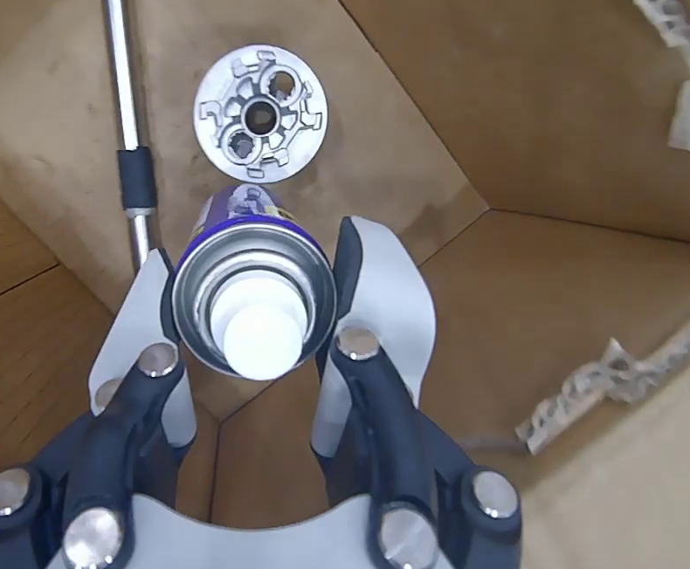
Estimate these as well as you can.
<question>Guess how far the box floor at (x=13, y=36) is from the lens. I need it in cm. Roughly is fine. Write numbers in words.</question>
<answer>Nineteen centimetres.</answer>
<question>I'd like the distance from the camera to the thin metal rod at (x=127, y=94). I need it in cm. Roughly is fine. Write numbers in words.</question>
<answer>Twenty centimetres.</answer>
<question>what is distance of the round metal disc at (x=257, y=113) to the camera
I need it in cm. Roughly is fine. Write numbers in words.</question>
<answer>Twenty centimetres.</answer>
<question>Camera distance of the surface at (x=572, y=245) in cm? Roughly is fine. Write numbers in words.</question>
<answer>Twenty centimetres.</answer>
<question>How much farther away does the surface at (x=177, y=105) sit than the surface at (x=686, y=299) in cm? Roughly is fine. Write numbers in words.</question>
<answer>Eight centimetres.</answer>
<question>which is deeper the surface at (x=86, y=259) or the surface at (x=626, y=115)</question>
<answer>The surface at (x=86, y=259).</answer>
